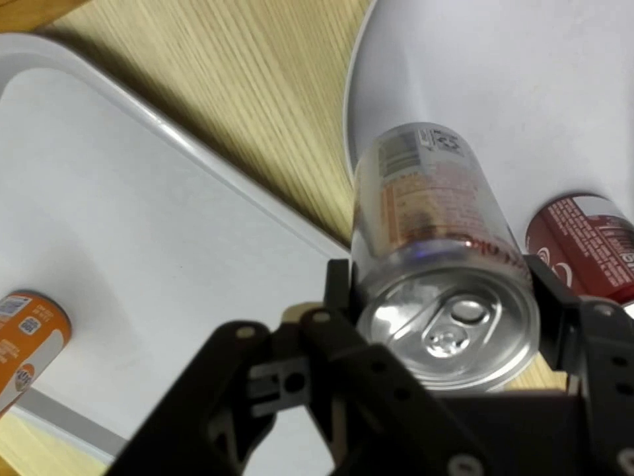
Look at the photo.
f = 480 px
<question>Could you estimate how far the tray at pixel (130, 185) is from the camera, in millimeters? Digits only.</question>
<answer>322</answer>
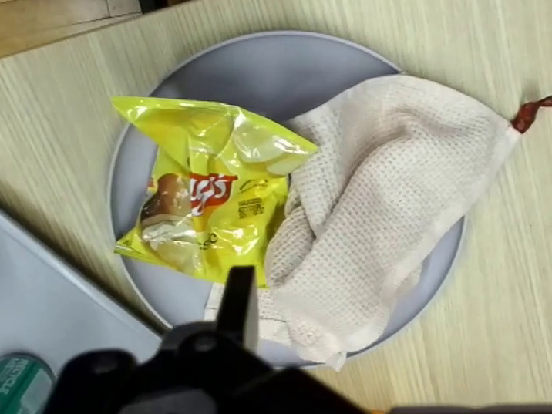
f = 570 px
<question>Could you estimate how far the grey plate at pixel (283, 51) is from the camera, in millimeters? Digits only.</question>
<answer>387</answer>
